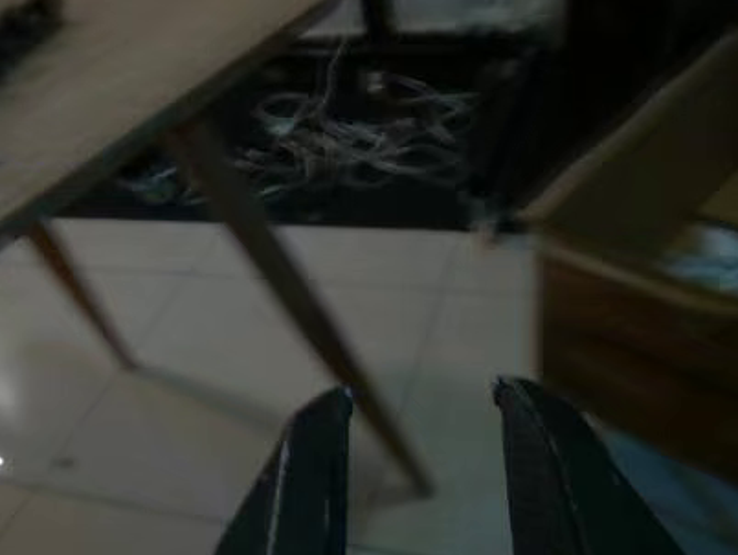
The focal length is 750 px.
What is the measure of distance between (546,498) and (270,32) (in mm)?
551

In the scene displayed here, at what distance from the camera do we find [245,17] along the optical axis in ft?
2.026

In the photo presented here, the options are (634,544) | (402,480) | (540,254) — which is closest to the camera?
(634,544)

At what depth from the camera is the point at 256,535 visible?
0.075 meters

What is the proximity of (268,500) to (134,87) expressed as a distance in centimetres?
51.5

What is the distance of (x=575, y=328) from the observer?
0.564 metres

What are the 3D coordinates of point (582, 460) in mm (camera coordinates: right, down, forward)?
(24, 21, 84)

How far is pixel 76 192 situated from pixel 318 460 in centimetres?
42.6

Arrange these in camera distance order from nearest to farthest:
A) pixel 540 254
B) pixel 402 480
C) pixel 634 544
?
pixel 634 544, pixel 540 254, pixel 402 480

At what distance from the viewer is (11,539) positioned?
1.092 meters

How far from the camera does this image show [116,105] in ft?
1.708

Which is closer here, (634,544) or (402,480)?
(634,544)

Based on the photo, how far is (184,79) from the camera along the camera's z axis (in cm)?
53.8

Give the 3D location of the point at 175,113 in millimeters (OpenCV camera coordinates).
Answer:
(-133, -112, 514)

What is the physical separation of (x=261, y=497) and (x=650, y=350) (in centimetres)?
48.4

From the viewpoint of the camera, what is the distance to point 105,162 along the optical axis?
0.476 m

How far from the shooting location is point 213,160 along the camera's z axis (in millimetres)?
689

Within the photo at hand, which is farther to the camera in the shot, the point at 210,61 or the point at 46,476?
the point at 46,476

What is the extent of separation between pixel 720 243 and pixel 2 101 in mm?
656

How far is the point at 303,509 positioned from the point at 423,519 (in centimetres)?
97.9

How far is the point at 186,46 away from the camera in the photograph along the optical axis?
1.931 ft

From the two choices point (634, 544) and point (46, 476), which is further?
point (46, 476)

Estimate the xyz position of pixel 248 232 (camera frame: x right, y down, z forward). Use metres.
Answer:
(-0.118, -0.044, 0.735)
